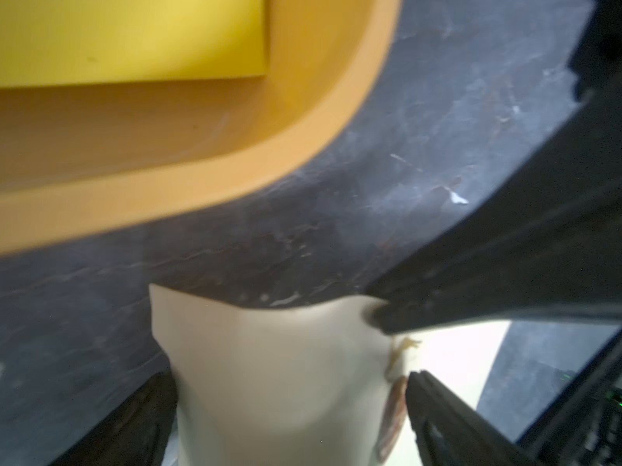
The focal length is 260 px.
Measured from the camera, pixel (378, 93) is 0.135 meters away.
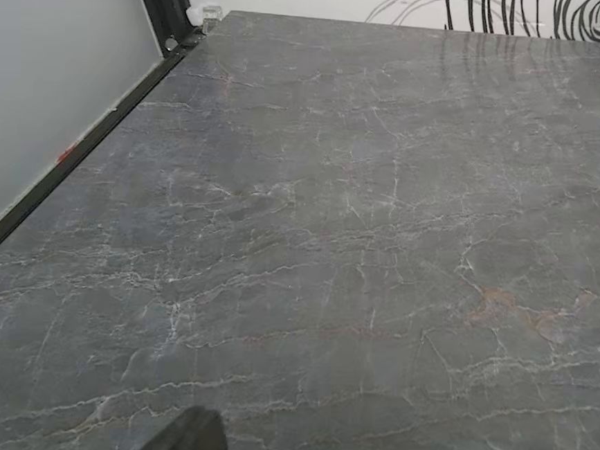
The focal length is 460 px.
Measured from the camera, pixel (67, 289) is 0.276 meters away.
